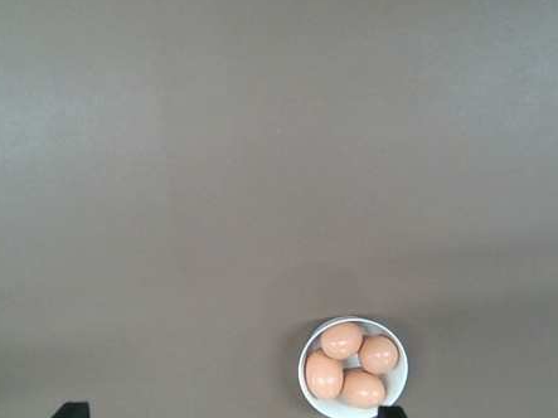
The true width of the orange-brown egg at (363, 388) is 0.045 meters.
A grasp on the top egg at (340, 340) requires a jaw opening of about 0.046 meters.
